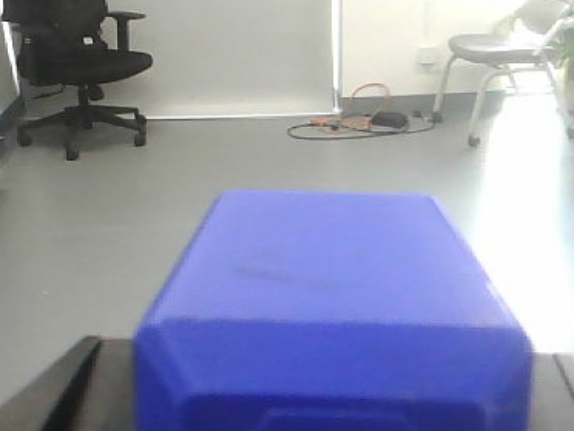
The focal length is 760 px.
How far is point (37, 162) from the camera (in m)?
3.411
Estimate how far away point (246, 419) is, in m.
0.073
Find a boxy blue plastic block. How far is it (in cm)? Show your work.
Pixel: (334, 359)
Edges: (138, 414), (526, 414)
Size in the image = 526 - 138 = 388 px
Physical size ~ 4.0 cm
Distance = focal length * physical size / size in the image = 760 * 4.0 / 388 = 7.8 cm
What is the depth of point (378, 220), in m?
0.107
